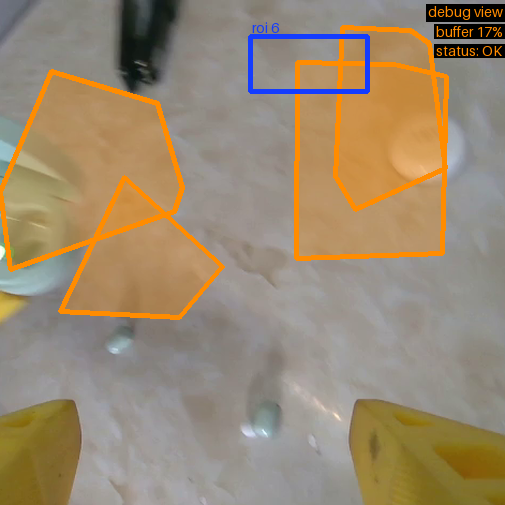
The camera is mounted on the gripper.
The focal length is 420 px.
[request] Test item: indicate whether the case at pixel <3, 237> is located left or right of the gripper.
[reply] Left.
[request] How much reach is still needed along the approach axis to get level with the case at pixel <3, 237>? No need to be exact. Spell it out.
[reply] Eight centimetres.
